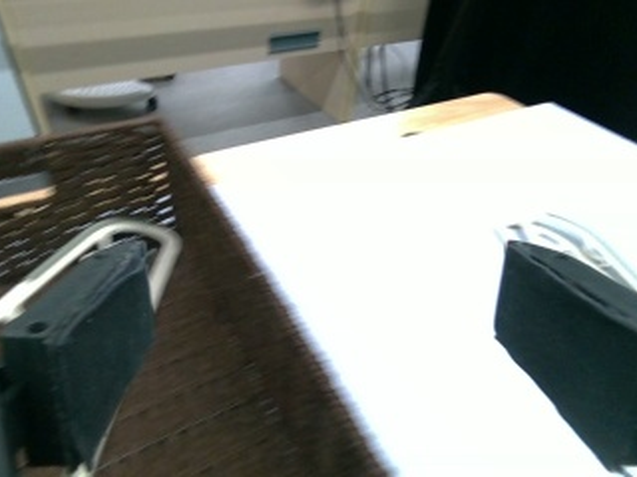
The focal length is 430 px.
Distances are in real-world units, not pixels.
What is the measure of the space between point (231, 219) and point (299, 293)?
0.472 ft

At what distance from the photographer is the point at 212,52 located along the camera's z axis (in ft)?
4.626

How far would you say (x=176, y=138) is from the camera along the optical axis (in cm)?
30.0

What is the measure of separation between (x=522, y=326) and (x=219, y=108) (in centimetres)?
193.7

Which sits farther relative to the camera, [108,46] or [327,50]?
[327,50]

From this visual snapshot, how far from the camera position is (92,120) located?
1691 millimetres

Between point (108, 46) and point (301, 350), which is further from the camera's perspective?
point (108, 46)

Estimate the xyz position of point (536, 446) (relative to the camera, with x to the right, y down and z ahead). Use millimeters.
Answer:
(139, 134, 289)

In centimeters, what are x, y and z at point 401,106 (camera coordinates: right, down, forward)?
(35.4, -57.6, 192.0)

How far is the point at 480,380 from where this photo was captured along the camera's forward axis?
1.052ft

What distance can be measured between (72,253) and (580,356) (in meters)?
0.324

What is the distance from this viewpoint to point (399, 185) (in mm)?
500

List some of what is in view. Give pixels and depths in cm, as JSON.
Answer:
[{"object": "basket wall", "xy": [255, 396], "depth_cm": 28.0}]

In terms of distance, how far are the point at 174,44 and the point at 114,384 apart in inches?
58.11

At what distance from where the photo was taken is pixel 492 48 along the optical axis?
1390 mm

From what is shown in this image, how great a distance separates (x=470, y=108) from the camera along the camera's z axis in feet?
2.330

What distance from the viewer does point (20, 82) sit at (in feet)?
3.716

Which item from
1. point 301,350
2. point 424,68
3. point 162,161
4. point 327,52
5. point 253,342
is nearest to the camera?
point 301,350
